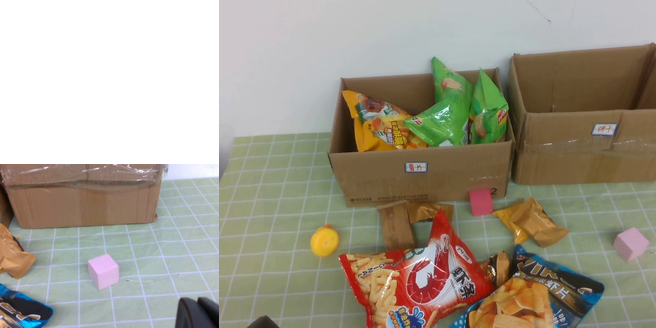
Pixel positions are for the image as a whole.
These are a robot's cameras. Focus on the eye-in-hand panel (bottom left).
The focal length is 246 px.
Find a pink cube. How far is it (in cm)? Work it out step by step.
Pixel: (104, 270)
Endpoints: (98, 256), (109, 285)
Size in the image = √((109 − 98)² + (285 − 256)²) = 31 px
Real size ≈ 4.9 cm
Depth = focal length × real size ÷ size in the image = 246 × 4.9 ÷ 31 = 38.9 cm
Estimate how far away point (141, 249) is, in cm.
45.5
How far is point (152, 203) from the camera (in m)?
0.485
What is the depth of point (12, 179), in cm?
43.5
